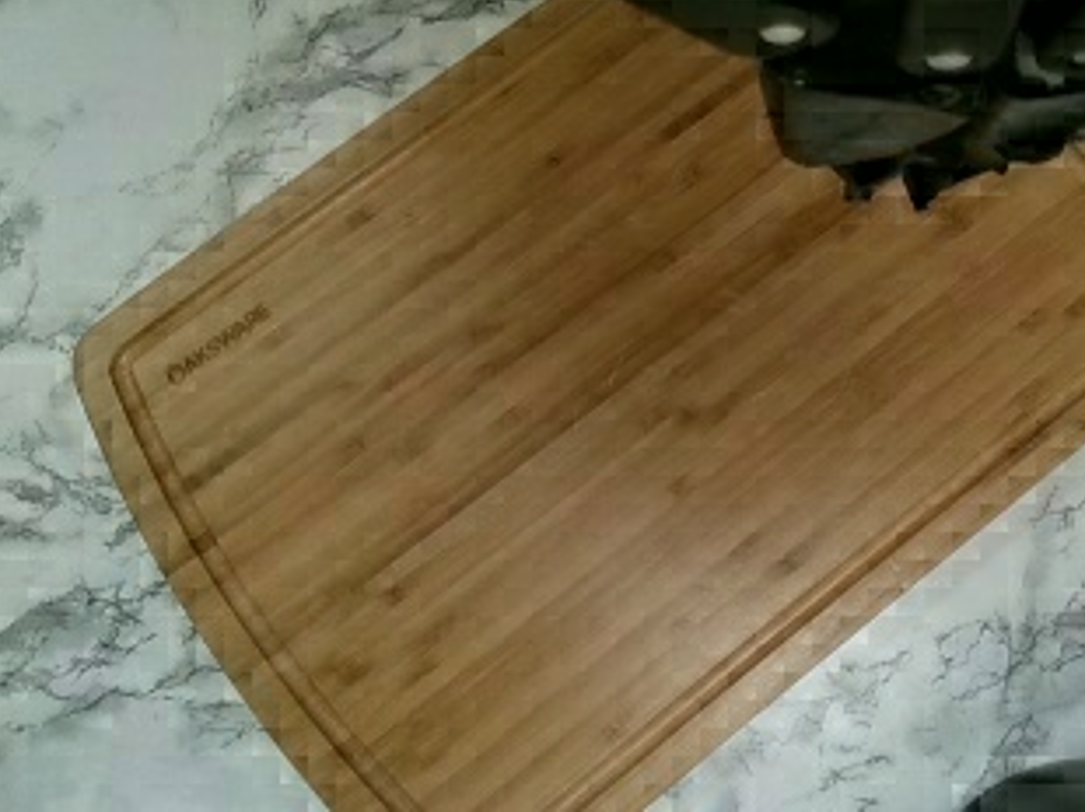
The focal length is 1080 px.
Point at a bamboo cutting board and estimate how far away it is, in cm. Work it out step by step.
Location: (645, 407)
Edges: (435, 81), (838, 637)
Size in pixels = √((838 − 435)² + (637 − 81)²) = 687 px
Real size ≈ 29.2 cm
Depth = focal length × real size / size in pixels = 1080 × 29.2 / 687 = 45.9 cm
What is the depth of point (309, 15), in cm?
49.7
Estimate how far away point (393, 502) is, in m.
0.440
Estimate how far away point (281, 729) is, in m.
0.426
